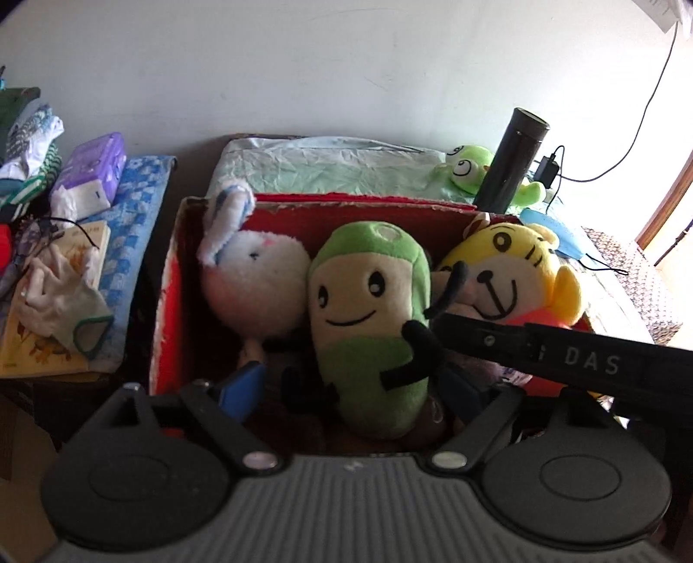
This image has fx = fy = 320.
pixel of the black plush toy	not visible
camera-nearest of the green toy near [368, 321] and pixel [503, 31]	green toy near [368, 321]
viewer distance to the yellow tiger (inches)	9
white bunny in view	Y
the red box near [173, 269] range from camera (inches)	6
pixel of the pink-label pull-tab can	not in view
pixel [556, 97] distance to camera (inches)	23
